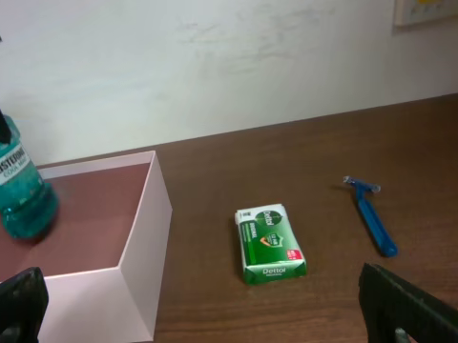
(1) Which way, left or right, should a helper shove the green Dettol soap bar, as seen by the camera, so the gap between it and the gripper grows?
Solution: right
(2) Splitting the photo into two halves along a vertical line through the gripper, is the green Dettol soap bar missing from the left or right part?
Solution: left
